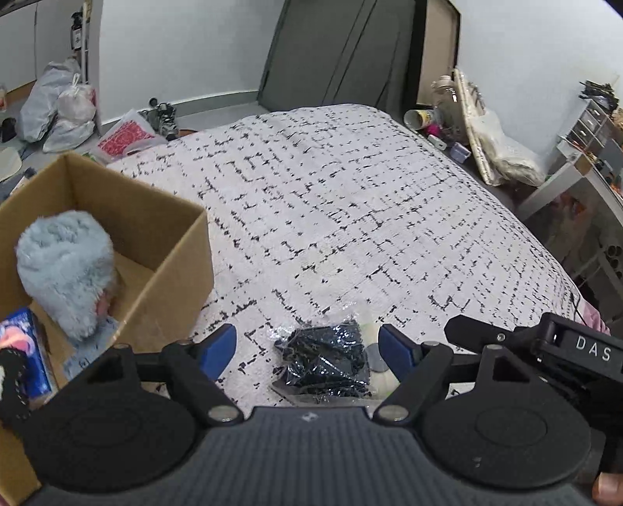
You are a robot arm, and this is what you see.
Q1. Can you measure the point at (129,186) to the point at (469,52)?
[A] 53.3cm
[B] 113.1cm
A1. B

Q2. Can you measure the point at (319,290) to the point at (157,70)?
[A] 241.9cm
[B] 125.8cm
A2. B

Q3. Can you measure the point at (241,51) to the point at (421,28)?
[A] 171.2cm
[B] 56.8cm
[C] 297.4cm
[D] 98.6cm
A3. D

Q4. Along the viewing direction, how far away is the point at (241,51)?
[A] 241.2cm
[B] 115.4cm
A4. B

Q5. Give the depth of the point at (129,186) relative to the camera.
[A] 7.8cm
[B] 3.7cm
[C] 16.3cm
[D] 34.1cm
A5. C

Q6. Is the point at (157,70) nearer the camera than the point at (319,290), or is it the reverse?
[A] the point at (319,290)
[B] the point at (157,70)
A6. A

